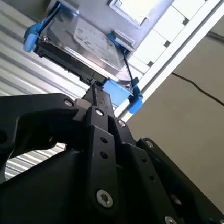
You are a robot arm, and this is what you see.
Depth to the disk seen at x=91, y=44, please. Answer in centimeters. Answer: 22.1 centimeters.
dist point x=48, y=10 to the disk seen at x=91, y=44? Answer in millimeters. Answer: 106 millimeters.
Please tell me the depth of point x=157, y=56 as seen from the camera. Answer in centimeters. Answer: 34.3 centimeters.
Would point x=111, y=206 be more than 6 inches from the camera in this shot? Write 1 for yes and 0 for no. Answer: 0
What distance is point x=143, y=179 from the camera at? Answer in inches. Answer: 3.3 inches.
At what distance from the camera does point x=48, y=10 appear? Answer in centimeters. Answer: 27.3 centimeters.
